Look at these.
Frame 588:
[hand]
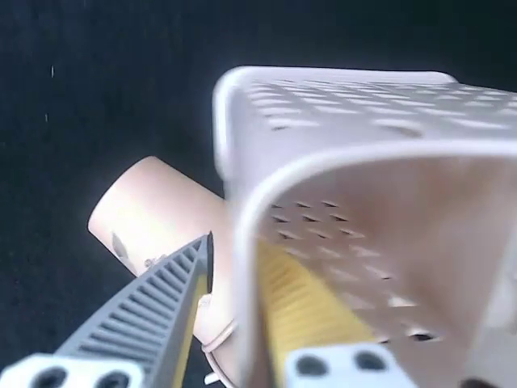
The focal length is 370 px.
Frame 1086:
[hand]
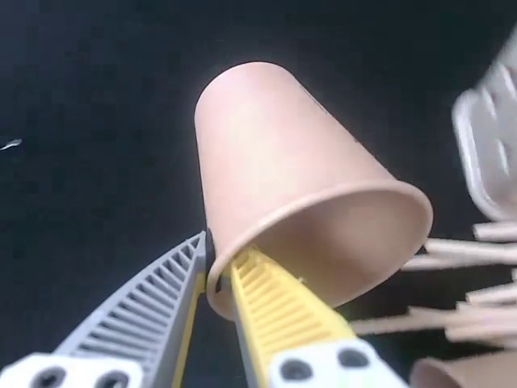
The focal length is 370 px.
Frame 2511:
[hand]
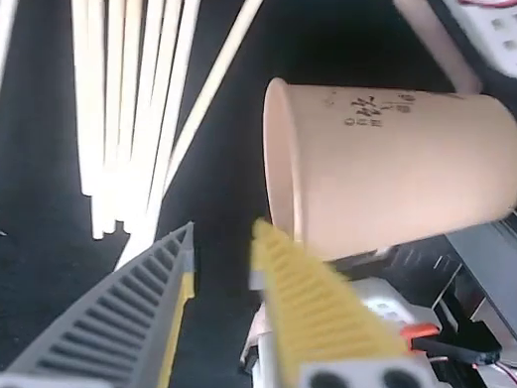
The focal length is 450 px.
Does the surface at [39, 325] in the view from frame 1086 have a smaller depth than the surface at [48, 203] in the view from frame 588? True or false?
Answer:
true
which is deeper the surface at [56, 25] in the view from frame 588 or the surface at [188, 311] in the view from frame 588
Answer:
the surface at [56, 25] in the view from frame 588
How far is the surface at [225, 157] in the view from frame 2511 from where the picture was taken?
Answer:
21.3 cm
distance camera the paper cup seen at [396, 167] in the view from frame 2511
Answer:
14.2 cm
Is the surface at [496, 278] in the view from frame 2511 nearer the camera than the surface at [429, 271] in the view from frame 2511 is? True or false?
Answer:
true
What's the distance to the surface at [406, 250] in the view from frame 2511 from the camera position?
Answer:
24.3 cm
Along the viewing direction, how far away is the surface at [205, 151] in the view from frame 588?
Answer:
22.7 cm
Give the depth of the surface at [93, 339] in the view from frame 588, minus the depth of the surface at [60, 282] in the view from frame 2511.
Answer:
-16.3 cm
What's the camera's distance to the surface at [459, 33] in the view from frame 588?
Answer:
22.1 cm
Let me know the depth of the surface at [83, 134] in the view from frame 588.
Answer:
22.1 cm
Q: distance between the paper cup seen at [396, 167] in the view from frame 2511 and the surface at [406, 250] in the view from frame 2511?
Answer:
11.3 cm
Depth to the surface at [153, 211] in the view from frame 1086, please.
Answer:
21.1 cm
